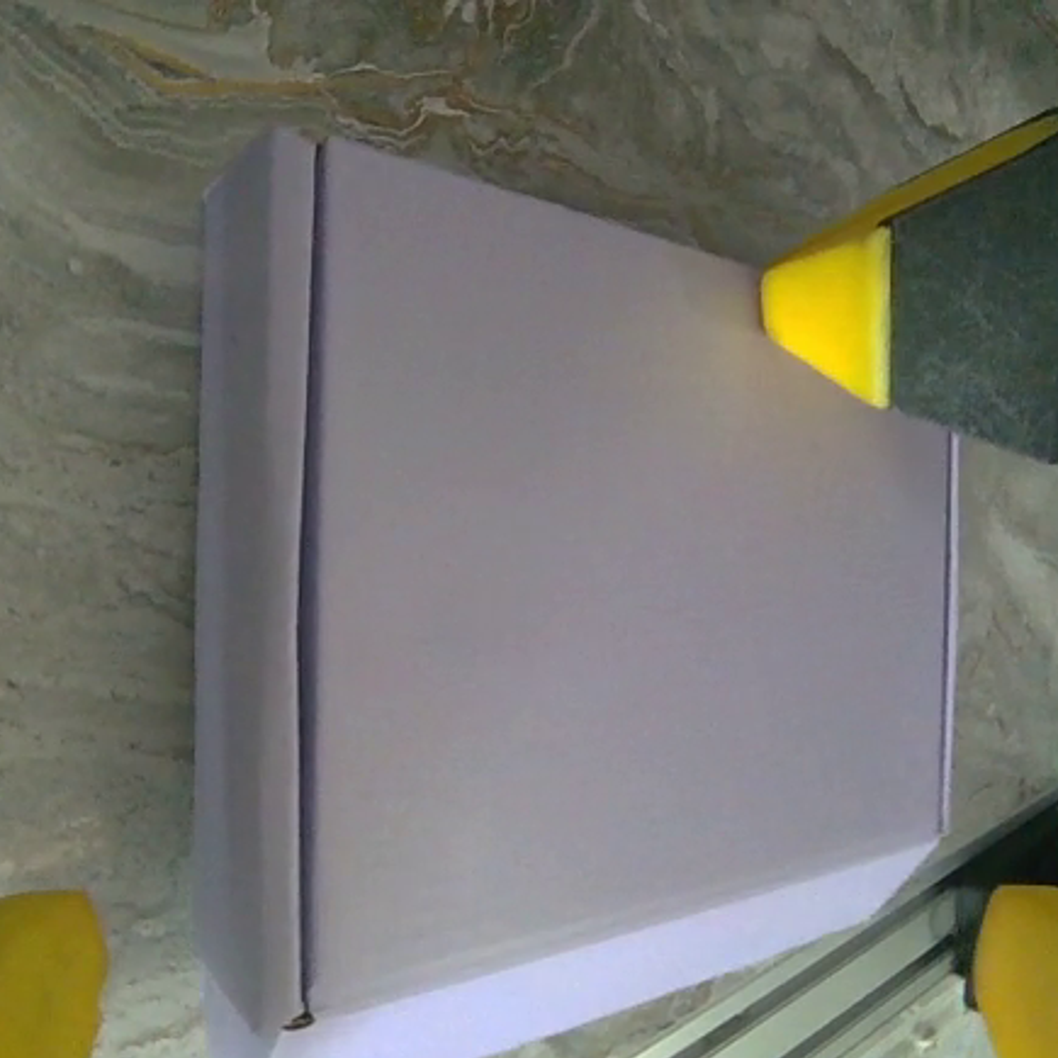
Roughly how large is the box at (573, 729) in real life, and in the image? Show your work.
Real size ≈ 16.6 cm
Edges: (570, 1024), (580, 214)
Apparent size = √((580 - 570)² + (1024 - 214)²) = 810 px
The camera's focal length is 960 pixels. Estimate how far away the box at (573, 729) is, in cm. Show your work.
Depth = focal length · real size / apparent size = 960 · 16.6 / 810 = 19.7 cm
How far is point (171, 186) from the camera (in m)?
0.17
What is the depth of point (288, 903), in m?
0.15
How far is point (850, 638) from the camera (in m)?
0.23
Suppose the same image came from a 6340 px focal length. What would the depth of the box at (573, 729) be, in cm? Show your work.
Depth = focal length · real size / apparent size = 6340 · 16.6 / 810 = 129.9 cm
